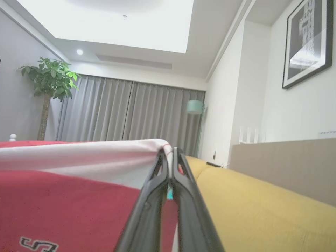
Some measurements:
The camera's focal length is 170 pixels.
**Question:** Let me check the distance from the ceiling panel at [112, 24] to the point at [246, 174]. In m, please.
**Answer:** 2.58

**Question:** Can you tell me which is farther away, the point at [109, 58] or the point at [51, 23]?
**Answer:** point at [109, 58]

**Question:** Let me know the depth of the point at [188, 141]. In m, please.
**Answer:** 3.58

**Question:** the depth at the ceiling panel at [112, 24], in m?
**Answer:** 2.52

